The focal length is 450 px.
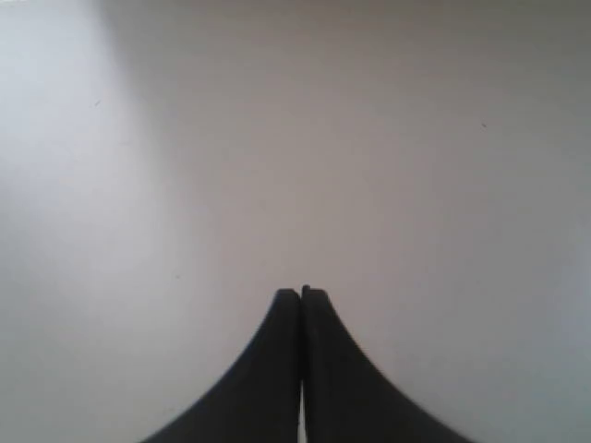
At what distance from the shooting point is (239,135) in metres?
0.400

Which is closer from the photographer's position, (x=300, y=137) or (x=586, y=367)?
(x=586, y=367)

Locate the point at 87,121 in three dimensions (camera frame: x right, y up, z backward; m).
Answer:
(-0.193, 0.074, -0.427)

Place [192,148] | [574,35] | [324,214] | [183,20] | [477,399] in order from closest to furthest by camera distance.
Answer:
[477,399], [324,214], [192,148], [574,35], [183,20]

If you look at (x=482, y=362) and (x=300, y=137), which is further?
(x=300, y=137)

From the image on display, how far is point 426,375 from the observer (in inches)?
9.03

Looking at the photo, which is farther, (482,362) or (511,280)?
(511,280)

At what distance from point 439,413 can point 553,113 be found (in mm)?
301

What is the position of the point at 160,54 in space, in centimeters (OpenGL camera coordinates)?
(-15.5, 17.0, -53.1)

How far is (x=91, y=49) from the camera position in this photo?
54.9cm

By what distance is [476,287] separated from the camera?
26.8 cm

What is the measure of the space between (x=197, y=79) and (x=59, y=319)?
29.6cm

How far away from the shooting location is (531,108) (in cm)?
40.9

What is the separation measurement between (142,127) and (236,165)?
4.35 inches

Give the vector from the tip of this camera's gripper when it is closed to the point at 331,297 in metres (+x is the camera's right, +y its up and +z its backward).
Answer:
(0.021, -0.025, -0.147)

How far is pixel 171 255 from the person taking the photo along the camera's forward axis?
0.297 m

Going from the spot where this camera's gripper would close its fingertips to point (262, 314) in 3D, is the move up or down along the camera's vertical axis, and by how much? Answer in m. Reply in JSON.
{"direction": "down", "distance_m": 0.033}

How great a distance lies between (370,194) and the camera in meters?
0.334

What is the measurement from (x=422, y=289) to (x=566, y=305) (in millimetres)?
77

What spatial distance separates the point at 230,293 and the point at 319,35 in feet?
1.278

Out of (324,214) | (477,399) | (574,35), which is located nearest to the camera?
(477,399)

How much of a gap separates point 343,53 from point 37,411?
436mm

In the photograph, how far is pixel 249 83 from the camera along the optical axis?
1.547 ft

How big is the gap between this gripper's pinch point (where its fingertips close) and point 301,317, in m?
0.023

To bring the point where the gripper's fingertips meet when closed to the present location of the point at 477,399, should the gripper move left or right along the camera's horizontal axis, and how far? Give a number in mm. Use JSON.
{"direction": "right", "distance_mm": 86}

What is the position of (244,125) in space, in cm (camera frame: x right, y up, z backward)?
(-4.5, 6.9, -41.2)

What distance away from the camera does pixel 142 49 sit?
1.786 feet
